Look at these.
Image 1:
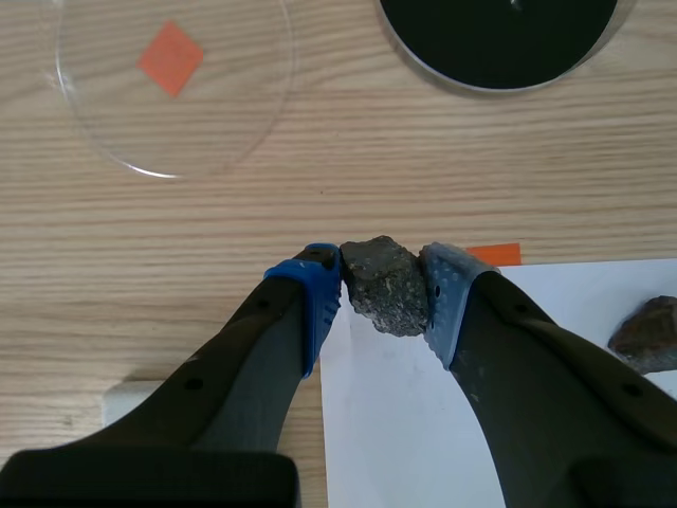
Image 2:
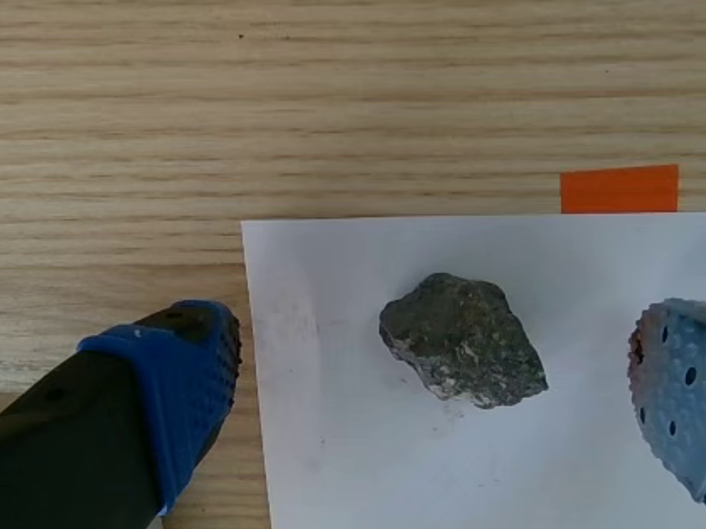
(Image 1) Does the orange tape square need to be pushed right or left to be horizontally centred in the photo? Right.
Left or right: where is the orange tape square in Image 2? Right.
